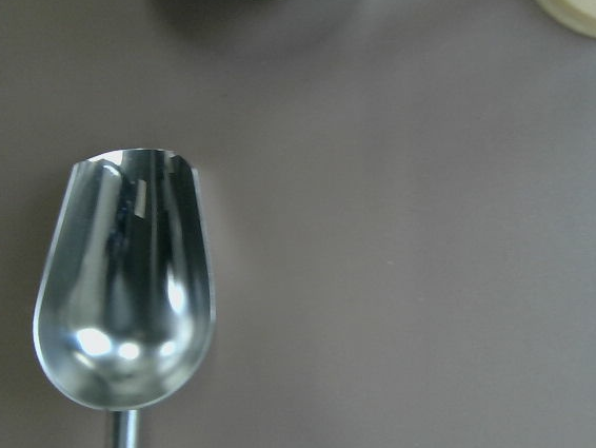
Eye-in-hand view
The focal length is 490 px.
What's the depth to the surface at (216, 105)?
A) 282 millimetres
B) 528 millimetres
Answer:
A) 282 millimetres
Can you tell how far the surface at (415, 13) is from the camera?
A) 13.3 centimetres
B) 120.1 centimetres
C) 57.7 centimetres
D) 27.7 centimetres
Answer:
D) 27.7 centimetres
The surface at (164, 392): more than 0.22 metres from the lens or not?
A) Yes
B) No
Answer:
A) Yes
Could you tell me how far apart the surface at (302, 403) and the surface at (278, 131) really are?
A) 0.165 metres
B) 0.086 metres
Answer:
A) 0.165 metres
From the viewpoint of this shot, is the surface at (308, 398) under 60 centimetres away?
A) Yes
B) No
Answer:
A) Yes
